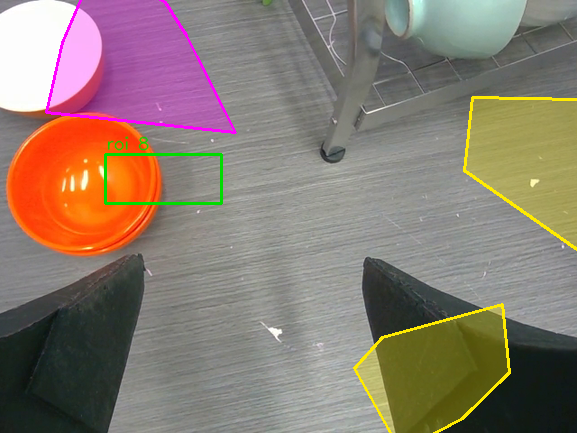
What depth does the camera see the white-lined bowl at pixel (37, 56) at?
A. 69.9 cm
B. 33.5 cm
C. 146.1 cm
B
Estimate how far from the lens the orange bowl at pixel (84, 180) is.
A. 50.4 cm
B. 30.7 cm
B
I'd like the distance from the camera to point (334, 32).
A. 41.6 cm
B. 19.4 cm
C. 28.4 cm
A
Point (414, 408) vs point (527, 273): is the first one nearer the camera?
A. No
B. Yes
B
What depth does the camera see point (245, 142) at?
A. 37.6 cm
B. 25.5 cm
A
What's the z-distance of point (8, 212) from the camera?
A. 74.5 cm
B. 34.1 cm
B
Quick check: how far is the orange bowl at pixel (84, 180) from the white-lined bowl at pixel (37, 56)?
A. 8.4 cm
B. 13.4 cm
B
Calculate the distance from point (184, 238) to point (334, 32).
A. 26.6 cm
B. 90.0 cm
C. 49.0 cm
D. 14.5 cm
A
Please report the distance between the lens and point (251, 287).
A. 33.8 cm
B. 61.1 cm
A
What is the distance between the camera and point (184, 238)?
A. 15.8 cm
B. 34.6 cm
B
